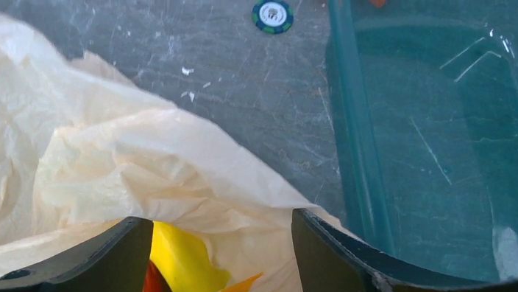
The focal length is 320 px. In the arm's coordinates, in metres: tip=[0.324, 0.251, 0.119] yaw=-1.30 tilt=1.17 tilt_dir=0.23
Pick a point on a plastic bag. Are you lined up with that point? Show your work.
Plastic bag: pixel (56, 153)
Where the gripper would land, going straight down: (216, 228)
Offset right in the image ≈ -0.115 m
Offset up in the image ≈ 0.055 m
Image right, in the arm's axes = (cos(yaw), sin(yaw)) = (cos(-1.30), sin(-1.30)) = (0.267, -0.964)
Image up, in the arm's axes = (-sin(yaw), cos(yaw)) = (0.964, 0.267)
Move = offset right × image right + offset up × image up = -0.115 × (0.267, -0.964) + 0.055 × (0.964, 0.267) = (0.022, 0.126) m
Target = tip + move = (0.324, 0.251) + (0.022, 0.126) = (0.346, 0.377) m
Length of the move = √(0.022² + 0.126²) = 0.128 m
Lined up (within 0.02 m)? 0.128 ≥ 0.02, so no
